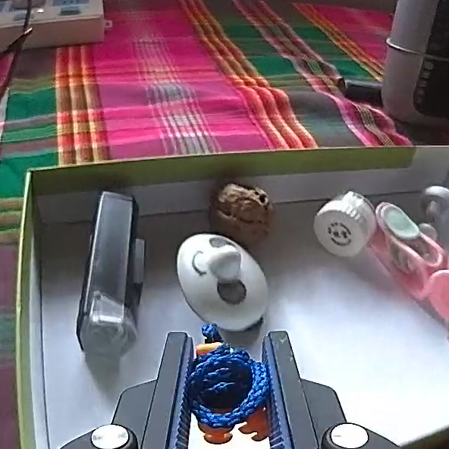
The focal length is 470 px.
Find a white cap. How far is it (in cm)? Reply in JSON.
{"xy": [346, 223], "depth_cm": 21.1}
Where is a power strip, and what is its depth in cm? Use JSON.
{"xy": [72, 17], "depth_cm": 35.2}
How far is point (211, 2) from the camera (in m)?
0.481
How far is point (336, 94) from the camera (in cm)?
35.4
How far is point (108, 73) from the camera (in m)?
0.330
